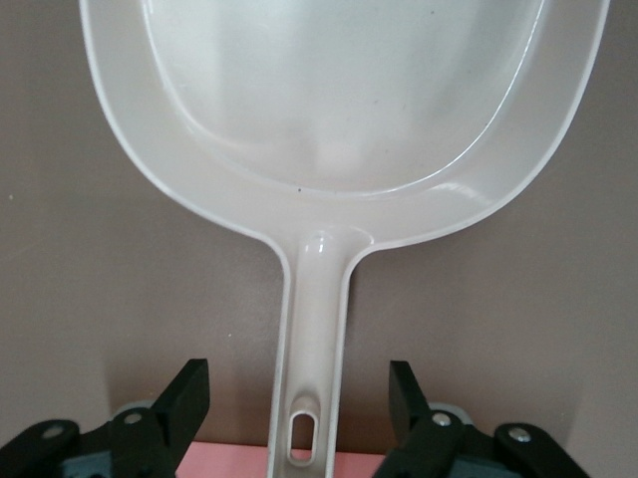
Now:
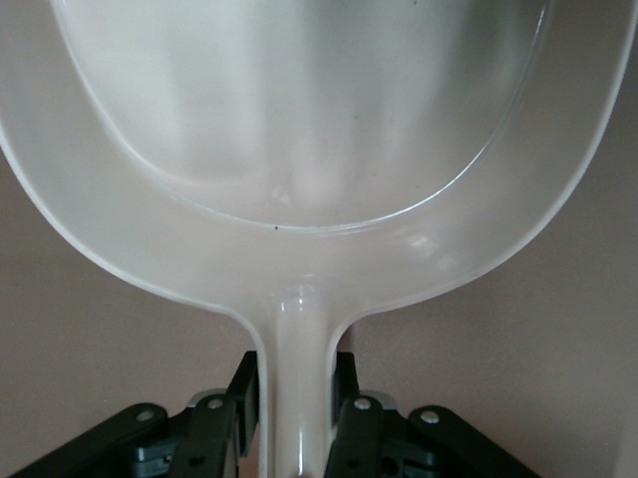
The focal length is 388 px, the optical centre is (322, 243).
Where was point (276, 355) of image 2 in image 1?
[298, 281]
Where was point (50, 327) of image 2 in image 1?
[89, 261]
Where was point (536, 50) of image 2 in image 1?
[528, 63]
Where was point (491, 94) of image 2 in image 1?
[490, 95]
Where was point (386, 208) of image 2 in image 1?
[394, 182]
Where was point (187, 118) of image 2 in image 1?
[237, 88]
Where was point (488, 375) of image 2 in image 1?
[467, 341]
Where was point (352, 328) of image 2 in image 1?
[354, 287]
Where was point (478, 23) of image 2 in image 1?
[484, 36]
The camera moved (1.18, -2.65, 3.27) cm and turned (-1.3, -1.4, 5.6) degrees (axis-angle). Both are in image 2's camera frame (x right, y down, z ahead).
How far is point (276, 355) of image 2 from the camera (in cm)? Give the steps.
Match in image 1: (298, 281)
Lens distortion: small
Corrected for the turn = (298, 281) rotated by (1.3, 1.4, -5.6) degrees = (311, 274)
Disparity in y = 274 - 355 = -81 px
Pixels from centre = 274 - 243 = 31 px
Depth = (focal length * move down - pixels from centre * move ahead) / disparity = (388 * (-2.65) - 31 * 3.27) / (-81) = (-1028.2 - 101.37) / (-81) = -1129.57 / (-81) = 13.9 cm
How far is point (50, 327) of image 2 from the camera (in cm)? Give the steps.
Match in image 1: (89, 261)
Lens distortion: small
Corrected for the turn = (89, 261) rotated by (1.3, 1.4, -5.6) degrees = (104, 274)
Disparity in x = 104 - 50 = 54 px
Pixels from centre = 104 - 322 = -218 px
Depth = (focal length * move right - pixels from centre * move ahead) / disparity = (388 * 1.18 - (-218) * 3.27) / 54 = (457.84 - (-712.86)) / 54 = 1170.7 / 54 = 21.7 cm
